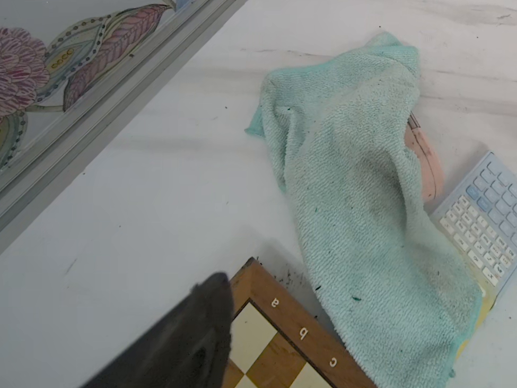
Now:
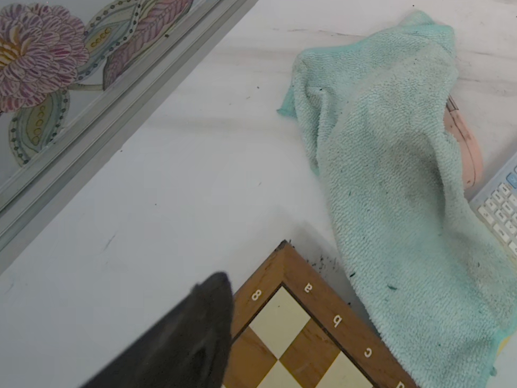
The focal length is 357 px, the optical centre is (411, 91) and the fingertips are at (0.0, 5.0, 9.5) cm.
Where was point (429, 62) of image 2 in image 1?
[392, 83]
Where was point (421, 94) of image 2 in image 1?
[384, 114]
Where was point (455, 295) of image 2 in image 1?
[417, 303]
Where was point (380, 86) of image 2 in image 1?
[346, 106]
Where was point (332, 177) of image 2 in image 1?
[299, 194]
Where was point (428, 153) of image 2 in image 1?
[390, 169]
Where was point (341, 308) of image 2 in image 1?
[308, 321]
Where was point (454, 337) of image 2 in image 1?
[415, 343]
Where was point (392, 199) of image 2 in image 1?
[356, 214]
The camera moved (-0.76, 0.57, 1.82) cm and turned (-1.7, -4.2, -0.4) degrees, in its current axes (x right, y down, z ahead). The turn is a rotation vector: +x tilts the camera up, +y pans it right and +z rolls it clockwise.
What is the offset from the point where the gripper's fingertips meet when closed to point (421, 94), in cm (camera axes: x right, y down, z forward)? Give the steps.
Same point in image 1: (384, 114)
Lens distortion: small
With the camera's turn undone = (384, 114) rotated by (1.7, 4.2, 0.4) degrees = (410, 103)
Parallax in x = 410 - 421 = -11 px
Pixels from centre = 410 - 411 = -1 px
Depth = (focal length * move right - pixels from centre * move ahead) / parallax = (357 * (-0.76) - (-1) * 1.82) / (-11) = (-271.32 - (-1.82)) / (-11) = -269.5 / (-11) = 24.5 cm
Right of the camera = (x - centre x) * depth / focal length = (421 - 411) * 24.5 / 357 = 0.7 cm
Down from the camera = (y - centre y) * depth / focal length = (94 - 91) * 24.5 / 357 = 0.2 cm
Offset = (right, down, depth) - fingertips = (0.7, 0.2, 24.5) - (0.0, 5.0, 9.5) = (0.7, -4.8, 15.0) cm
Would closing now pinch that exact spot? no
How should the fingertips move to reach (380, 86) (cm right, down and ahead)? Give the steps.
Same point in image 1: (346, 106)
Lens distortion: small
With the camera's turn undone = (346, 106) rotated by (1.7, 4.2, 0.4) degrees = (373, 95)
Parallax in y = 95 - 86 = 9 px, too small to triangulate
Depth by eye ≈ 26.4 cm
Right of the camera = (x - centre x) * depth / focal length = (380 - 411) * 26.4 / 357 = -2.3 cm
Down from the camera = (y - centre y) * depth / focal length = (86 - 91) * 26.4 / 357 = -0.4 cm
Offset = (right, down, depth) - fingertips = (-2.3, -0.4, 26.4) - (0.0, 5.0, 9.5) = (-2.3, -5.4, 16.9) cm
Would closing now pinch that exact spot? no
